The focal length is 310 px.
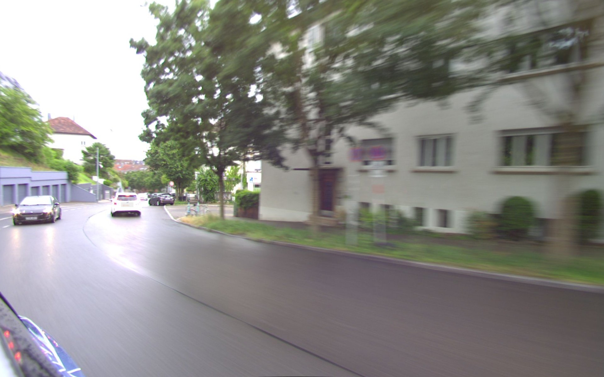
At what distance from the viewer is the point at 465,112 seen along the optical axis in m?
11.0

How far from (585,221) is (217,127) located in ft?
45.6

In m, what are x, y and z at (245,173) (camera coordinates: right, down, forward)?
(-7.00, -1.81, 42.51)

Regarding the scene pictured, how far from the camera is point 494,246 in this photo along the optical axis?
28.4 ft

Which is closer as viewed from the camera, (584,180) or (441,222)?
(584,180)

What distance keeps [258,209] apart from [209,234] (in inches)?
235

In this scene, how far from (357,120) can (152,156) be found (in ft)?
131

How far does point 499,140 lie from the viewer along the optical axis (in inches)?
408

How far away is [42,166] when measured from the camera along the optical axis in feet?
146

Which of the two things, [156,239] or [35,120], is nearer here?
[156,239]

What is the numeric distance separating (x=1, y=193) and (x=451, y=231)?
1568 inches

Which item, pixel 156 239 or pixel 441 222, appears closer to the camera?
pixel 156 239

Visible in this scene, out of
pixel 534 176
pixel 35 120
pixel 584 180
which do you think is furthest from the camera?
pixel 35 120

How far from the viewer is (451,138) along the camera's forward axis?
12.8 m

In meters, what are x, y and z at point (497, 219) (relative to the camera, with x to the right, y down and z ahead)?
(6.64, 1.02, 10.42)

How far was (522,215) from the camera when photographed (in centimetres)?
894

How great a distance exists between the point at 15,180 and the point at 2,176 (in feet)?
9.25

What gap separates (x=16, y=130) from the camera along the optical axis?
39.0 meters

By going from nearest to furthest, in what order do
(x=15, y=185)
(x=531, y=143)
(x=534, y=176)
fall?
(x=534, y=176)
(x=531, y=143)
(x=15, y=185)

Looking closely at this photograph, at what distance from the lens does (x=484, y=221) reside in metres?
9.82

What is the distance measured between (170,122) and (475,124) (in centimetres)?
1370

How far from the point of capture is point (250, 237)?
11.4 meters

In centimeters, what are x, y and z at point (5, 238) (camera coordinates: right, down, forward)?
(-1039, 177, 1118)
